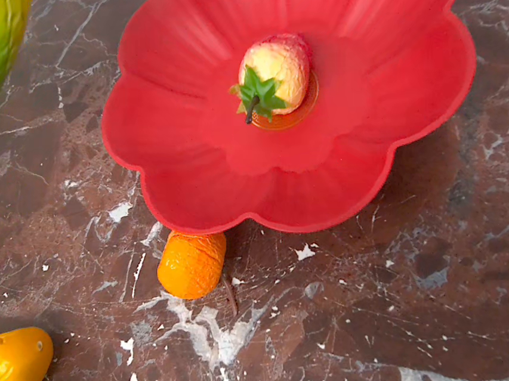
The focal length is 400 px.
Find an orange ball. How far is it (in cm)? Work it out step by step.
Location: (190, 265)
Opposite edges: (159, 264), (222, 266)
Size in pixels = √((222 - 159)² + (266 - 264)²) = 63 px
Actual size ≈ 3.8 cm
Distance = focal length × actual size / size in pixels = 400 × 3.8 / 63 = 24.1 cm
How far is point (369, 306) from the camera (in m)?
0.240
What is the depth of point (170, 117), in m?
0.324
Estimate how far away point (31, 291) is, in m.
0.335
